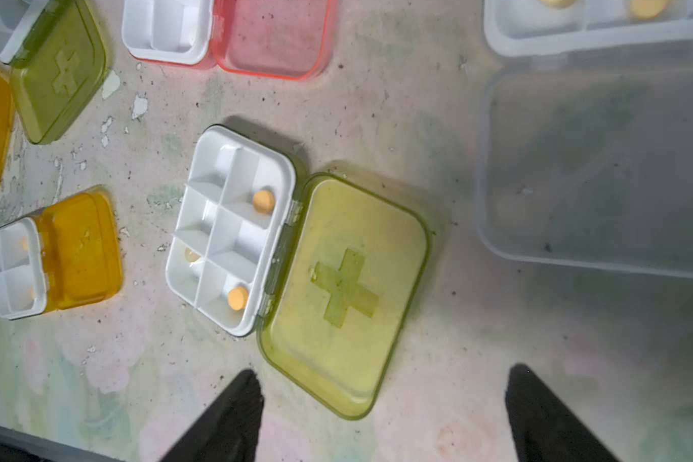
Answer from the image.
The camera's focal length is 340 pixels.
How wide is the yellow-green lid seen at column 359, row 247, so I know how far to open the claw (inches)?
Close to 2.7 in.

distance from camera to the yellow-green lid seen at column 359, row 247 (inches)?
Somewhere near 6.6 in.

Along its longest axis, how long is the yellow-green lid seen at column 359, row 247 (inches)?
It's 4.1 in long.

